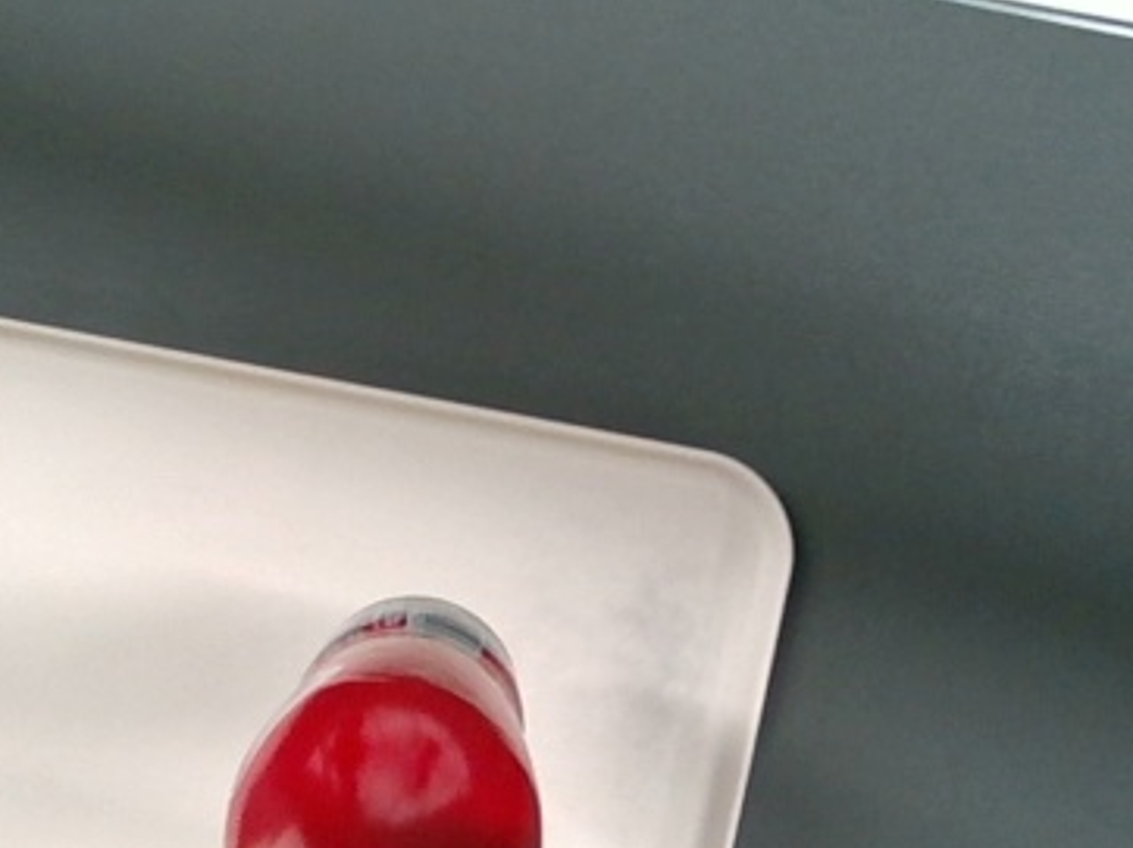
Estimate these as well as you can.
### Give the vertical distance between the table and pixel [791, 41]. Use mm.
about 0 millimeters

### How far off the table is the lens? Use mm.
about 417 millimeters

